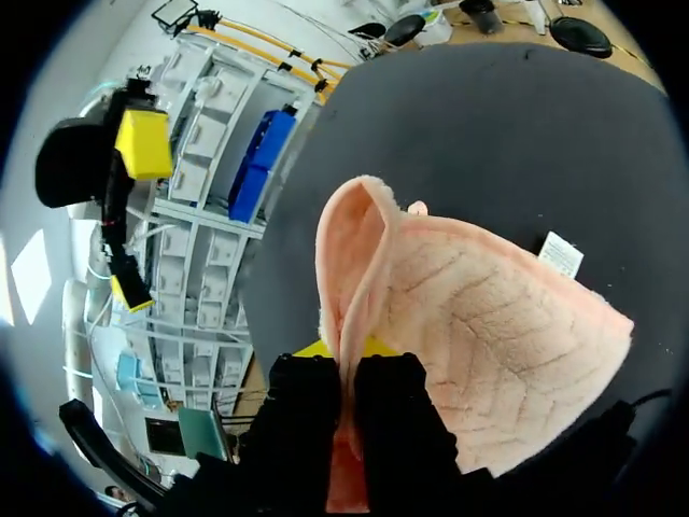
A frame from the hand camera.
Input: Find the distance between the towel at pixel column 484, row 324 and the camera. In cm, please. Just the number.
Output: 13.2
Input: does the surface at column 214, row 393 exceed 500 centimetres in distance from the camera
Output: Nope.
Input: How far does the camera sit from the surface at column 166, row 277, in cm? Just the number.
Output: 133.9
